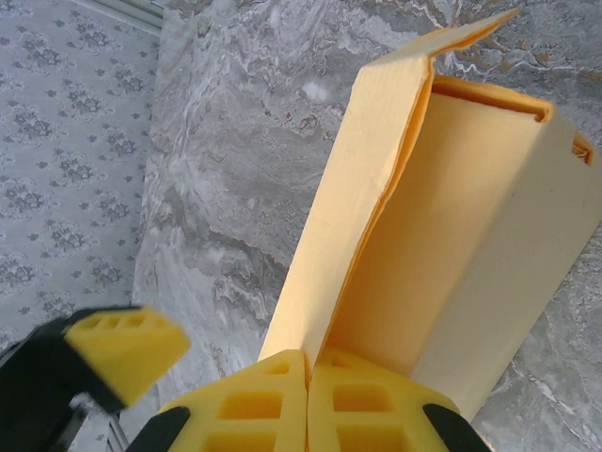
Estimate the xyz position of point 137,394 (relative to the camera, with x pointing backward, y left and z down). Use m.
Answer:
(-0.205, 0.093, 0.094)

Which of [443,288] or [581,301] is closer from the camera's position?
[443,288]

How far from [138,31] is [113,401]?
2.226ft

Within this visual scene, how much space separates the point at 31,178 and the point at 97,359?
518mm

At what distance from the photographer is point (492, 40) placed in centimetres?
17.4

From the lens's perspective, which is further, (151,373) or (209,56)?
(209,56)

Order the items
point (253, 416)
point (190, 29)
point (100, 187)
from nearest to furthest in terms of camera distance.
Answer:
point (253, 416) < point (190, 29) < point (100, 187)

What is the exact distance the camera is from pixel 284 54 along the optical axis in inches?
12.43

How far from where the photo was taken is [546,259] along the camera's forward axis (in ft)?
0.382

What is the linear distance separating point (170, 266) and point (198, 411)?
0.446m

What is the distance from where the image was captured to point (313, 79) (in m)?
0.280

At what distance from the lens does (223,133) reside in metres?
0.395

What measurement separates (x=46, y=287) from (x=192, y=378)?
0.358 metres

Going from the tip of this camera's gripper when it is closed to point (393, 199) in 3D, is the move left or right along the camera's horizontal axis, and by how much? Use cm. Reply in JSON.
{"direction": "right", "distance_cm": 2.0}

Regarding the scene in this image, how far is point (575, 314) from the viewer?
13.9 centimetres

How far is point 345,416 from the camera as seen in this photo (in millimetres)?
61

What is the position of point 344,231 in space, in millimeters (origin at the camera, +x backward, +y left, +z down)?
(-84, -10, 1)

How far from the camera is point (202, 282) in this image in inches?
15.81

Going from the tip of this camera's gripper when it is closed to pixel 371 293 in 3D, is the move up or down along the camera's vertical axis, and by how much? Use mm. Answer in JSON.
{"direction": "up", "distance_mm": 20}

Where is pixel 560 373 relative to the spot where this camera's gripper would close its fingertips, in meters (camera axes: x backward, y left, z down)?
(-0.048, -0.099, 0.022)

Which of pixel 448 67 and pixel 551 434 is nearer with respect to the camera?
pixel 551 434

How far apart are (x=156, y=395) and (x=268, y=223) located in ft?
1.075

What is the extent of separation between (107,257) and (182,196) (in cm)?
27.3

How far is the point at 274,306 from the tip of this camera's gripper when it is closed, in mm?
204

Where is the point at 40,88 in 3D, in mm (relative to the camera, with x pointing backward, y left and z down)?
(-581, 417, -221)

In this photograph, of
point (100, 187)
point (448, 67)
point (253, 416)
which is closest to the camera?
point (253, 416)

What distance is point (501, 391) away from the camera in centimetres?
15.7
